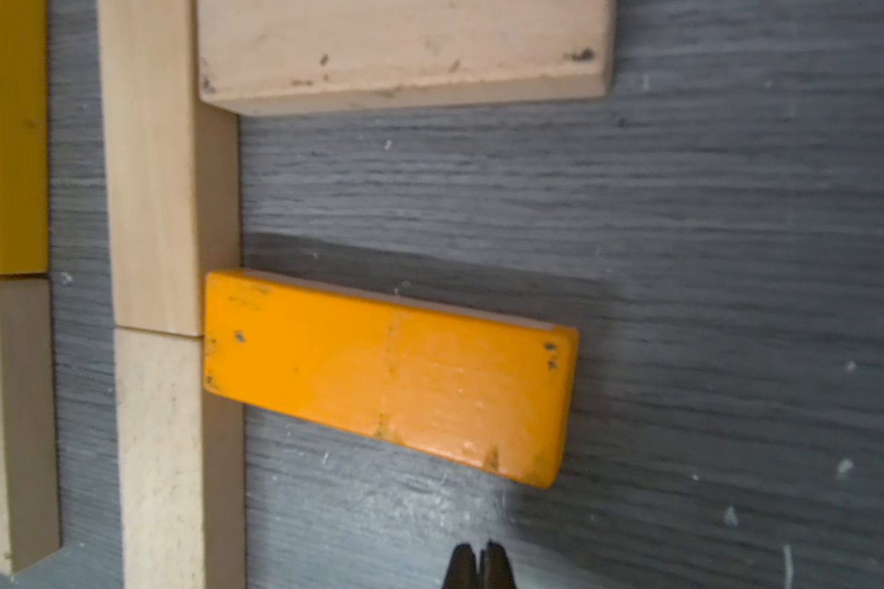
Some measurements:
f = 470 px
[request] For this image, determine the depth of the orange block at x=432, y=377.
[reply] It's about 0.096 metres away.
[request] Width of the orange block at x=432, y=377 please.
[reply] About 0.029 metres, judging by the image.
